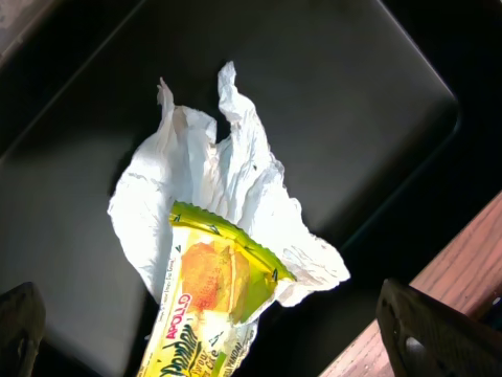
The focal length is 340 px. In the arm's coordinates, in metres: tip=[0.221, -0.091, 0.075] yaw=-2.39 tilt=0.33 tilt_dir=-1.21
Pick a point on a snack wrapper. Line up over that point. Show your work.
Snack wrapper: pixel (224, 275)
Where the gripper would land: (191, 264)
Error right in the picture ≈ 0.013 m
Error up in the picture ≈ -0.007 m
Picture right, in the arm's axes = (cos(yaw), sin(yaw)) = (cos(-2.39), sin(-2.39)) = (-0.731, -0.683)
Picture up, in the arm's axes = (-sin(yaw), cos(yaw)) = (0.683, -0.731)
Move = error right × picture right + error up × picture up = 0.013 × (-0.731, -0.683) + (-0.007) × (0.683, -0.731) = (-0.014, -0.004) m
Target = tip + move = (0.221, -0.091) + (-0.014, -0.004) = (0.207, -0.095) m
Distance to move = √((-0.014)² + (-0.004)²) = 0.015 m
Lined up before moving (within 0.02 m)? 0.015 < 0.02, so yes
